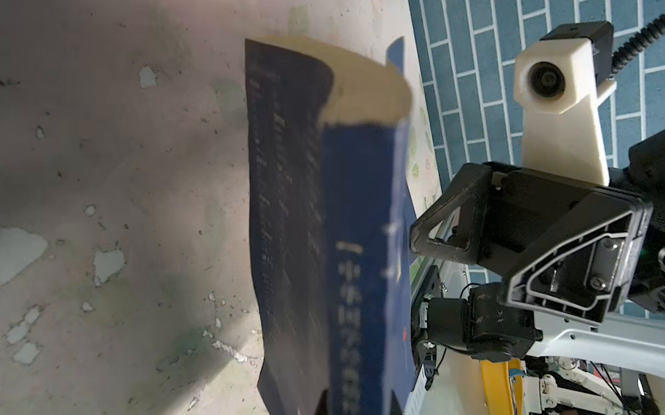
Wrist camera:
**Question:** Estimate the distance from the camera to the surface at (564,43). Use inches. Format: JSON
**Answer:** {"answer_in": 6.2}

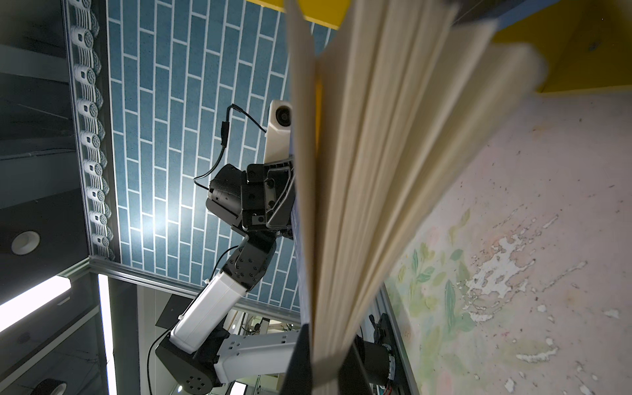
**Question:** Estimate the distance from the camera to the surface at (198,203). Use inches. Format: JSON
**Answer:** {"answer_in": 26.7}

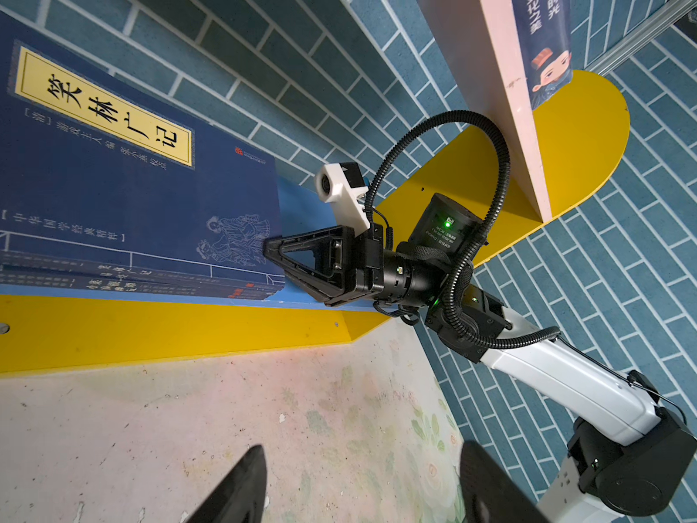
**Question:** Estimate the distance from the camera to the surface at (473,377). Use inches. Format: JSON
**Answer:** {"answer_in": 31.5}

